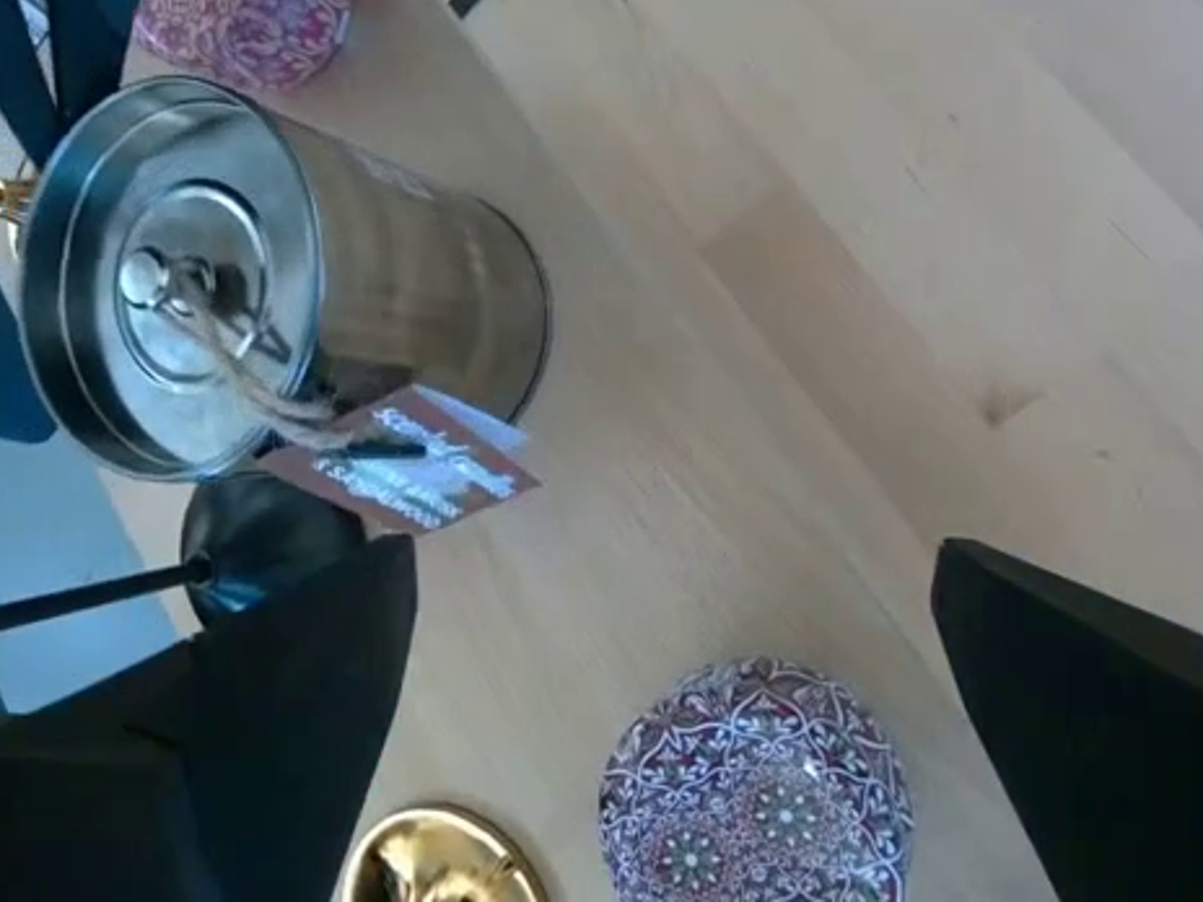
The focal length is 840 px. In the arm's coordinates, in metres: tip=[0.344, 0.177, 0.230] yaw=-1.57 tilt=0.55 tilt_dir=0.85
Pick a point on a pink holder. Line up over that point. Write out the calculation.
Pink holder: at (247, 16)
Spot straight below the gripper: (823, 507)
Error right in the picture ≈ -0.144 m
Error up in the picture ≈ 0.128 m
Picture right, in the arm's axes = (cos(yaw), sin(yaw)) = (cos(-1.57), sin(-1.57)) = (0.001, -1.000)
Picture up, in the arm's axes = (-sin(yaw), cos(yaw)) = (1.000, 0.001)
Move = error right * picture right + error up * picture up = -0.144 * (0.001, -1.000) + 0.128 * (1.000, 0.001) = (0.128, 0.144) m
Target = tip + move = (0.344, 0.177) + (0.128, 0.144) = (0.472, 0.321) m
Length of the move = sqrt(0.128^2 + 0.144^2) = 0.193 m
Already lined up (within 0.02 m)? 0.193 >= 0.02, so no
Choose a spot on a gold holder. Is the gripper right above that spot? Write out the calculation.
Gold holder: at (429, 859)
Spot straight below the gripper: (823, 507)
Error right in the picture ≈ -0.105 m
Error up in the picture ≈ -0.101 m
Picture right, in the arm's axes = (cos(yaw), sin(yaw)) = (cos(-1.57), sin(-1.57)) = (0.001, -1.000)
Picture up, in the arm's axes = (-sin(yaw), cos(yaw)) = (1.000, 0.001)
Move = error right * picture right + error up * picture up = -0.105 * (0.001, -1.000) + (-0.101) * (1.000, 0.001) = (-0.101, 0.105) m
Target = tip + move = (0.344, 0.177) + (-0.101, 0.105) = (0.243, 0.282) m
Length of the move = sqrt((-0.101)^2 + 0.105^2) = 0.146 m
Lined up (within 0.02 m)? 0.146 >= 0.02, so no
